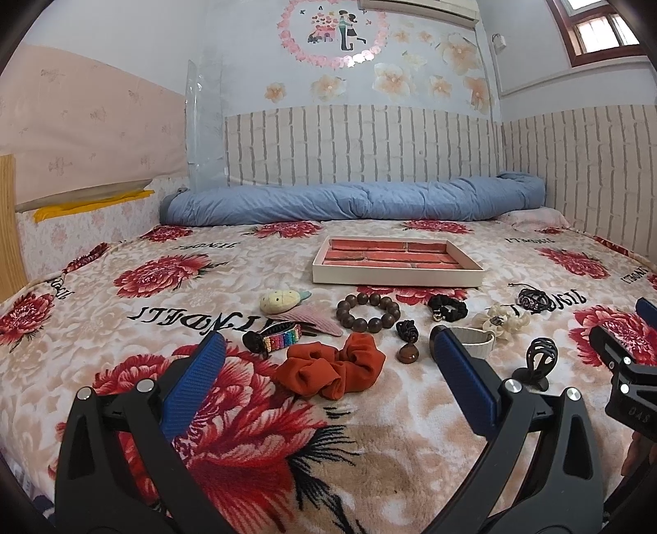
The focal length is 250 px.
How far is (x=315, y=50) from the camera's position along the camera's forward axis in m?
1.163

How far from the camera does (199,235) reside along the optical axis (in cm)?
96.6

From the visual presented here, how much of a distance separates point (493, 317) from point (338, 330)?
21.2cm

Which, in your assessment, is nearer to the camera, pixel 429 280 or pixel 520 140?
pixel 429 280

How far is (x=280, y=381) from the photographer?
0.208m

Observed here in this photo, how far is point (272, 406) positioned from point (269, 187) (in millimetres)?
1116

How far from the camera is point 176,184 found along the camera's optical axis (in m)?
1.199

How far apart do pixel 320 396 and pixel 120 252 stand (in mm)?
927

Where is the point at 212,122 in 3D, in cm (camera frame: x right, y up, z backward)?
(-72.7, 87.2, -129.5)

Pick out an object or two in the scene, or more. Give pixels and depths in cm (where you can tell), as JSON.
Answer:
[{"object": "floral blanket", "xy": [102, 328]}, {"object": "orange scrunchie", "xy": [332, 369], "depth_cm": 20.2}, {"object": "tray", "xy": [396, 279], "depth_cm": 44.3}]

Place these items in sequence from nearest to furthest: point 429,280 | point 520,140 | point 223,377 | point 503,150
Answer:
1. point 223,377
2. point 429,280
3. point 520,140
4. point 503,150

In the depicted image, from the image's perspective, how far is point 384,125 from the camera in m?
1.331

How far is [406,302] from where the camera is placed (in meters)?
0.394

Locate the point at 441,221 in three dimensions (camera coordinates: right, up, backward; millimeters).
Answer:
(503, 178, -1046)

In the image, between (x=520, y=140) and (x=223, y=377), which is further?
(x=520, y=140)

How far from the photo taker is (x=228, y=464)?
128mm

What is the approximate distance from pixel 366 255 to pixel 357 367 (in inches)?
16.73

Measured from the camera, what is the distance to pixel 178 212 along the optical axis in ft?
3.485
